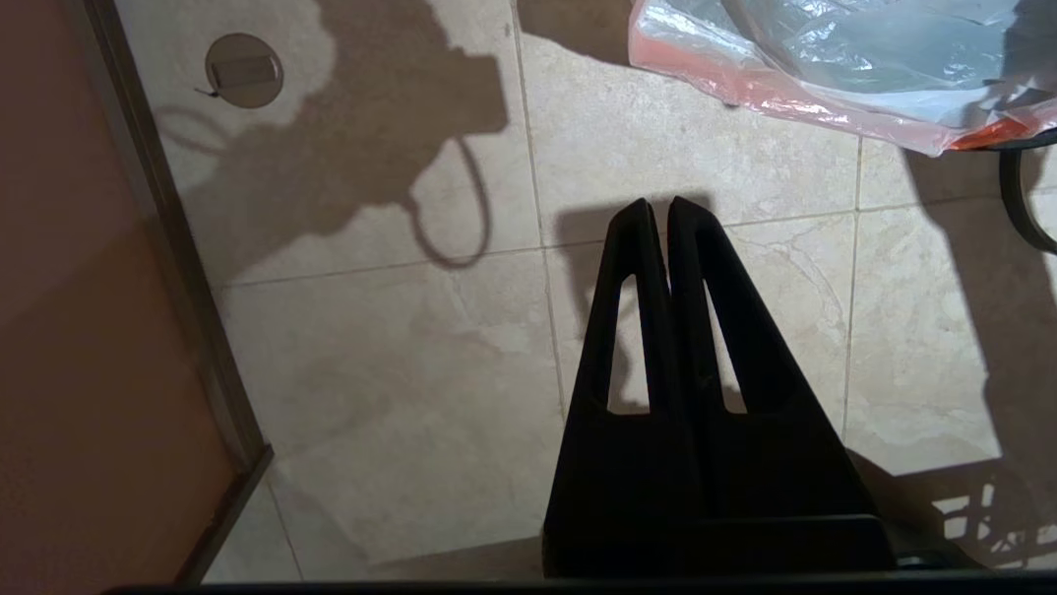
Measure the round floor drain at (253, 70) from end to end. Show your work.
Physical span ≈ 6.2 cm
Edge pixels: (205, 70), (283, 70)
Apparent span = 283 − 205 = 78 px
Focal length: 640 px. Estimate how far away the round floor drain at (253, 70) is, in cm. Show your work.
Depth = focal length × physical span ÷ apparent span = 640 × 6.2 ÷ 78 = 50.9 cm
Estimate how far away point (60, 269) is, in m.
0.424
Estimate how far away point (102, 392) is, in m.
0.449
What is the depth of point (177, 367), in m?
0.540
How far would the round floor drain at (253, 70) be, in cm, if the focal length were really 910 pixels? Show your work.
Depth = focal length × physical span ÷ apparent span = 910 × 6.2 ÷ 78 = 72.3 cm
